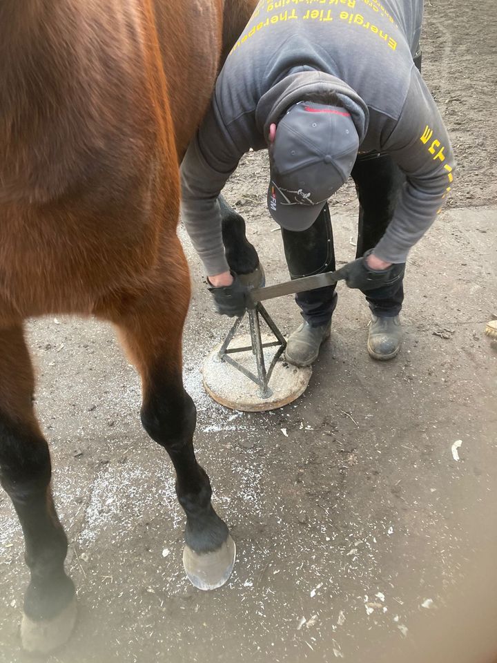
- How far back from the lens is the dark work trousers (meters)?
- The depth is 2.29 m.
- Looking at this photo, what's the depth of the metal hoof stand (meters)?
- The metal hoof stand sits about 2.21 m away.
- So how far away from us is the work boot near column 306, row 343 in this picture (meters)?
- Looks like 2.36 m.
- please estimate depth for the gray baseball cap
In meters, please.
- Depth: 1.59 m.
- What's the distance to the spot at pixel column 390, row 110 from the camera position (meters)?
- Close to 1.69 m.
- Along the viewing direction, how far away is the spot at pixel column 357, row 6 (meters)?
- Roughly 1.75 m.
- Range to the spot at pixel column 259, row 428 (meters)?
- Roughly 2.19 m.
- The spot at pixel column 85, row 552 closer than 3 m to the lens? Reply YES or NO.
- YES
